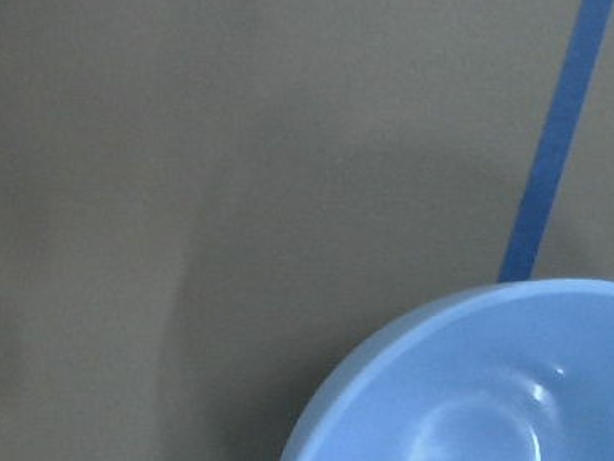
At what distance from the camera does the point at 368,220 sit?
22.0cm

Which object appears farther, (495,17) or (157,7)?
(495,17)

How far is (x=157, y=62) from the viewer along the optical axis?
0.662 feet

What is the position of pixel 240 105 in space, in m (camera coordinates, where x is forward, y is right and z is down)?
(0.208, -0.018, -0.034)

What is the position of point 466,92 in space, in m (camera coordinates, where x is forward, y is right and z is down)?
(0.223, 0.046, -0.040)

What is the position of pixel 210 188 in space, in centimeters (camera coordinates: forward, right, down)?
(20.9, -2.6, -1.1)

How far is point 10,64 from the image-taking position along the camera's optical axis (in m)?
0.194

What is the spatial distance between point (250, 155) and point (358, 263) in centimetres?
4.4

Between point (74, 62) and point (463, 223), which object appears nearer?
point (74, 62)

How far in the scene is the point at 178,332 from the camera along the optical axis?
0.211 meters

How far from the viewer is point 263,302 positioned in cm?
21.6

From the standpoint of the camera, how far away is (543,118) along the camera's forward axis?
0.229m

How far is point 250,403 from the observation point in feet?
0.715

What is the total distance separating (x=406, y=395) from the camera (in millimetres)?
211

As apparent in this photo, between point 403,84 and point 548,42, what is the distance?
46mm

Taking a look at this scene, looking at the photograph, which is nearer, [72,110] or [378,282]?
[72,110]

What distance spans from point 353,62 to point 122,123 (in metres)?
0.066

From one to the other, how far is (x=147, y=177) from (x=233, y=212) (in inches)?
0.99

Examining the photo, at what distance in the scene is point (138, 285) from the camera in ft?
0.679

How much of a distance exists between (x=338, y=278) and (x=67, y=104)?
0.088m
